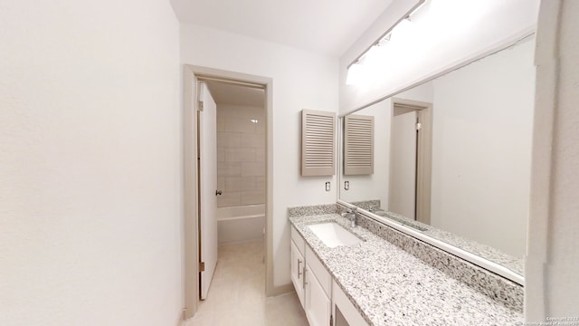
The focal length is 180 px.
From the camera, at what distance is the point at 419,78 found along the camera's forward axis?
1046mm

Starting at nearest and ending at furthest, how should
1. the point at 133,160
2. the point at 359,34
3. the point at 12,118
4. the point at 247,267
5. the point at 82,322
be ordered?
the point at 12,118
the point at 82,322
the point at 133,160
the point at 359,34
the point at 247,267

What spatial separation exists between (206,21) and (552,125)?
1.80m

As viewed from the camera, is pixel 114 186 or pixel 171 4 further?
pixel 171 4

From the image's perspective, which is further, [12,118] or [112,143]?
[112,143]

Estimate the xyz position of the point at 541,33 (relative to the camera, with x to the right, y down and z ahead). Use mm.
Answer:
(293, -151, 210)

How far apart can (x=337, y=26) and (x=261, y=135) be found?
2.15m

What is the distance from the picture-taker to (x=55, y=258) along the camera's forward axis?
492 millimetres

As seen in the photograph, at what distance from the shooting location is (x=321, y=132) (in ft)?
5.59

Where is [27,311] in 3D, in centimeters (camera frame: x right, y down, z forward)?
(-62, 35, 43)

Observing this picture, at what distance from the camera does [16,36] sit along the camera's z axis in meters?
0.42

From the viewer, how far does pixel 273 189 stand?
1.61m

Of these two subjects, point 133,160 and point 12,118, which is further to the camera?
point 133,160

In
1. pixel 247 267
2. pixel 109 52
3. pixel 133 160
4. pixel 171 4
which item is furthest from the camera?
pixel 247 267

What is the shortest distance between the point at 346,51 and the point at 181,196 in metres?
1.89

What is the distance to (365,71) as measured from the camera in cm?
145

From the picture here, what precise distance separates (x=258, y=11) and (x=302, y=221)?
1.63 meters

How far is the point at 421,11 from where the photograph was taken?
103 centimetres

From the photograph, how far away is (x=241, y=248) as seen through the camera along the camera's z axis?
249 centimetres

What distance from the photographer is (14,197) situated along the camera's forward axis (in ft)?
1.34

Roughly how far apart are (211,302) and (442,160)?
6.65ft

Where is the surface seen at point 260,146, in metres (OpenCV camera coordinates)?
(-0.54, -0.30, 3.29)

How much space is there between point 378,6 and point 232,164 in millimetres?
2739
